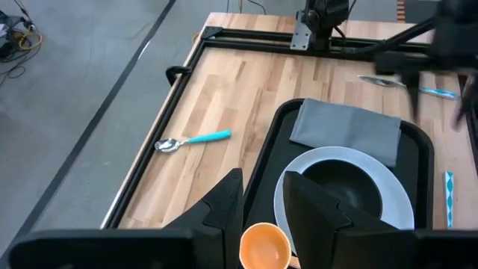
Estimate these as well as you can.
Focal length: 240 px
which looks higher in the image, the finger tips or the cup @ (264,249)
The finger tips are higher in the image.

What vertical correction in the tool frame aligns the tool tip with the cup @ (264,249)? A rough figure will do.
Move the gripper 27 centimetres down.

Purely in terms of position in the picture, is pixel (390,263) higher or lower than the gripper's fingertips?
In the picture, pixel (390,263) appears lower than the gripper's fingertips.

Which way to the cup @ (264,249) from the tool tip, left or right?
Right.

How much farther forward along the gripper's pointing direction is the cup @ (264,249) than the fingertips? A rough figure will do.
About 23 centimetres, forward only.

